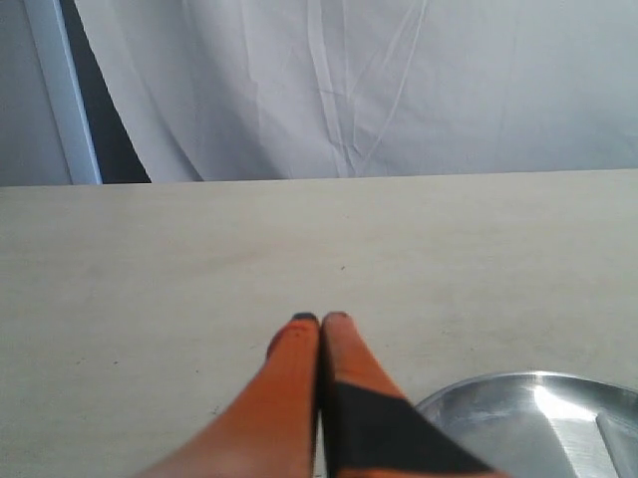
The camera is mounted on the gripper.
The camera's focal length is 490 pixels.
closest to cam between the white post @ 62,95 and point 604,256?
Point 604,256.
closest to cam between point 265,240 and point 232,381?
Point 232,381.
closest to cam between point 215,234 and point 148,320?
Point 148,320.
